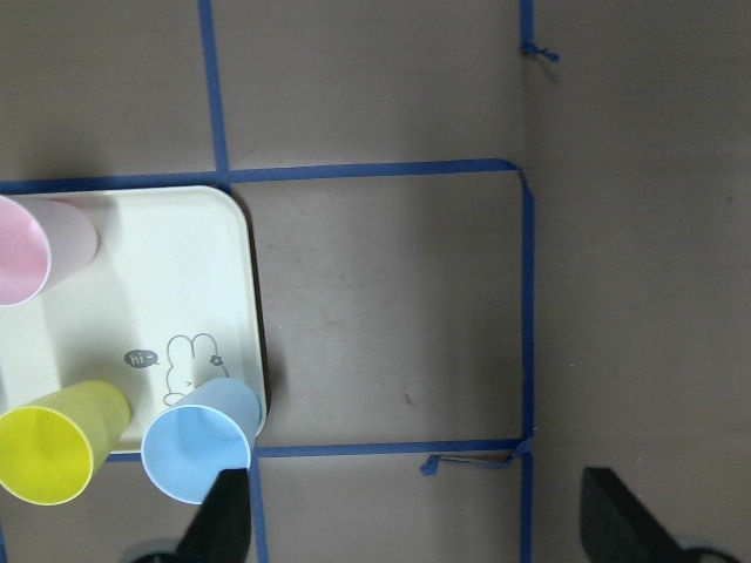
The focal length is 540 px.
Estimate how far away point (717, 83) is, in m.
0.415
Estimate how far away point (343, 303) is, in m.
0.451
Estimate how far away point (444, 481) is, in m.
0.481
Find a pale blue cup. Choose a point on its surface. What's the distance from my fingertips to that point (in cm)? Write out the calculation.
Where the fingertips would meet: at (420, 478), depth ≈ 16.0 cm
Pale blue cup: at (202, 436), depth ≈ 45.6 cm
Forward = object depth - fingertip depth = 45.6 - 16.0 = 29.6 cm
Right of the fingertips ≈ -16.0 cm
Down from the fingertips ≈ 7.1 cm
Total distance = √(forward² + right² + down²) = √(29.6² + (-16.0)² + 7.1²) = 34.4 cm
